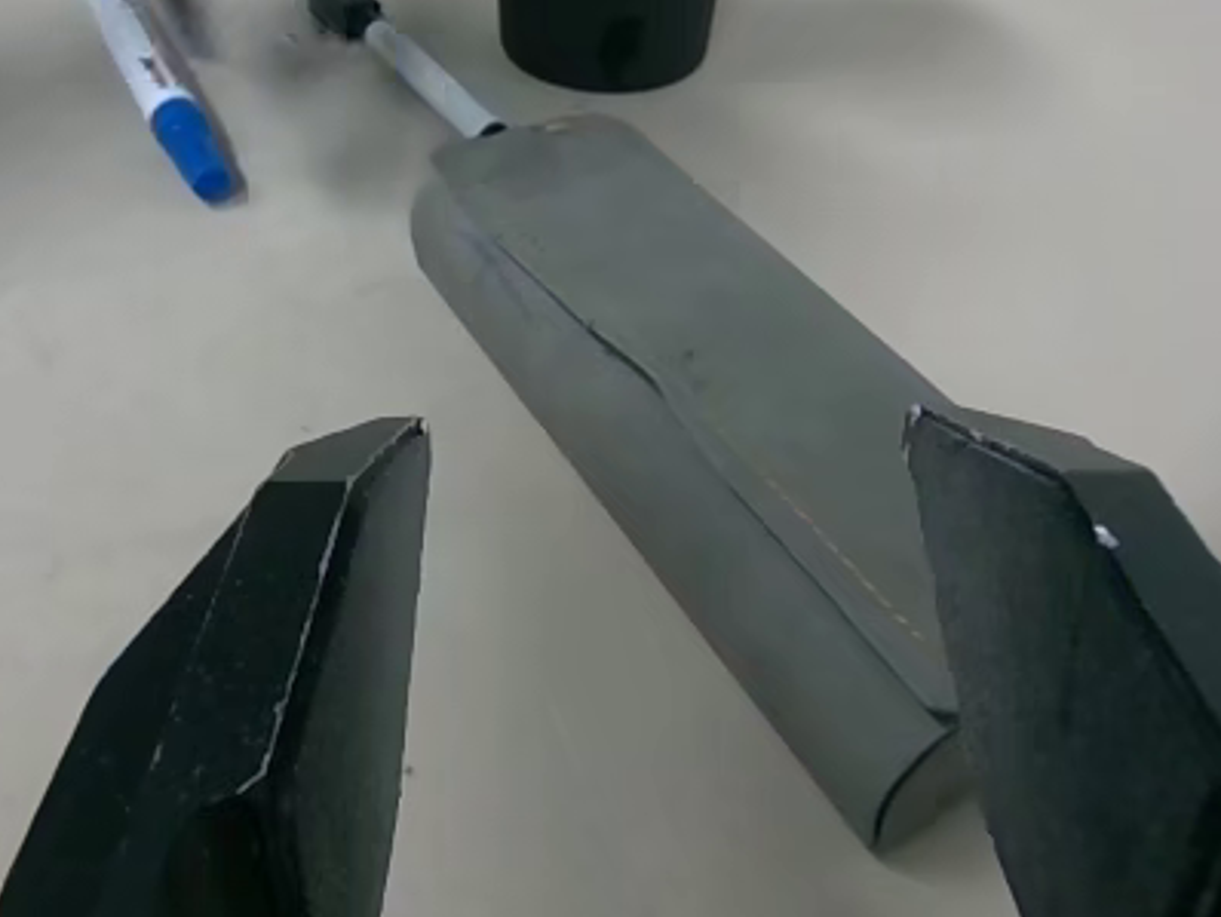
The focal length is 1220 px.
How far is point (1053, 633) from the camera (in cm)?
7.7
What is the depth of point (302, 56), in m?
0.332
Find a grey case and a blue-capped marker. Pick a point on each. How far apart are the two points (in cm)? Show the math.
Grey case: at (710, 391), depth ≈ 18.6 cm
Blue-capped marker: at (151, 69), depth ≈ 30.4 cm
Offset in the image plane ≈ 14.4 cm
Depth offset = 30.4 − 18.6 = 11.8 cm
Total distance = √(offset in the image plane² + depth offset²) = √(14.4² + 11.8²) = 18.6 cm
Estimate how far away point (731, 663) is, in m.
0.180
